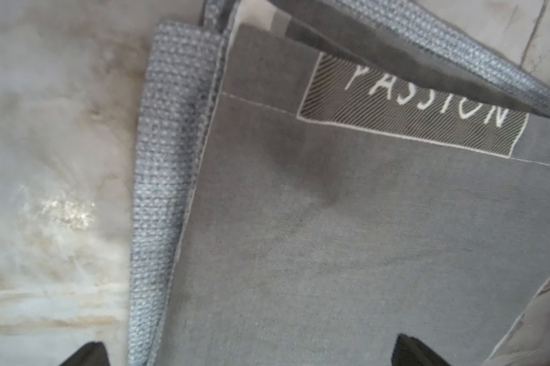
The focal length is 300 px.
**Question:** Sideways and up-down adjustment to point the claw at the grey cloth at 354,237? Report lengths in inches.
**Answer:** 1.8 to the right and 0.2 up

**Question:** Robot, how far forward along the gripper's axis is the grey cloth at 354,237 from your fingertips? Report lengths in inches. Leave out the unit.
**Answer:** 1.8

